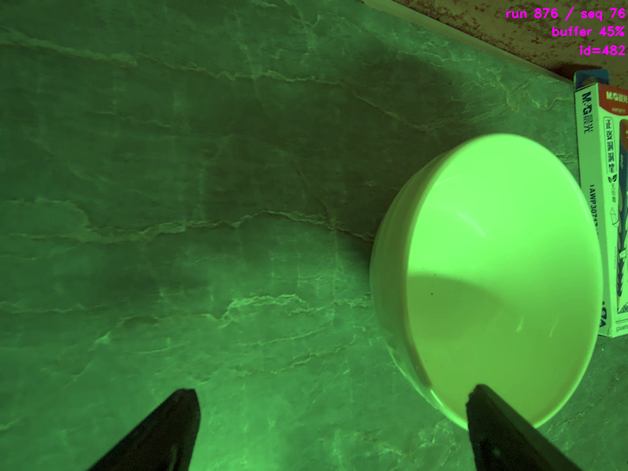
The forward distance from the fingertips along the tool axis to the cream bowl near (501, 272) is 7.7 cm.
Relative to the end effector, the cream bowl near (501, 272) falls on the right.
